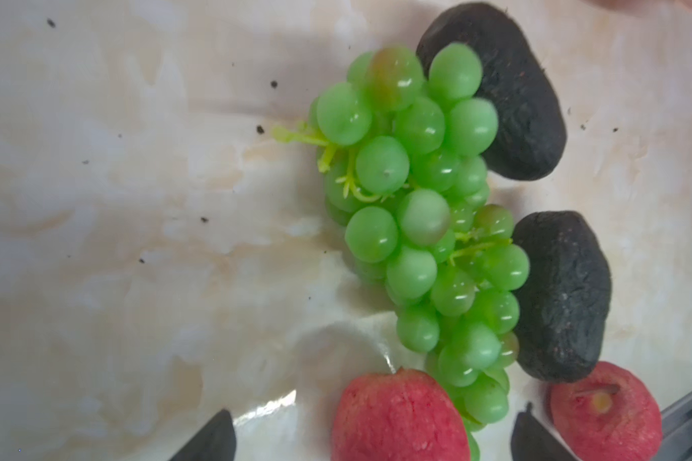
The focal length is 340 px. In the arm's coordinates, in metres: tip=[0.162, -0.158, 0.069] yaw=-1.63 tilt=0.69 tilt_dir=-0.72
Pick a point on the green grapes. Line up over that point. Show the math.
Green grapes: at (422, 228)
Where the gripper would land: (303, 369)
Error right in the picture ≈ 0.024 m
Error up in the picture ≈ 0.056 m
Picture right, in the arm's axes = (cos(yaw), sin(yaw)) = (cos(-1.63), sin(-1.63)) = (-0.059, -0.998)
Picture up, in the arm's axes = (-sin(yaw), cos(yaw)) = (0.998, -0.059)
Move = error right × picture right + error up × picture up = 0.024 × (-0.059, -0.998) + 0.056 × (0.998, -0.059) = (0.054, -0.027) m
Goal = tip + move = (0.162, -0.158) + (0.054, -0.027) = (0.216, -0.185) m
Distance to move = √(0.054² + (-0.027)²) = 0.060 m
Lined up before the move (within 0.02 m)? 0.060 ≥ 0.02, so no
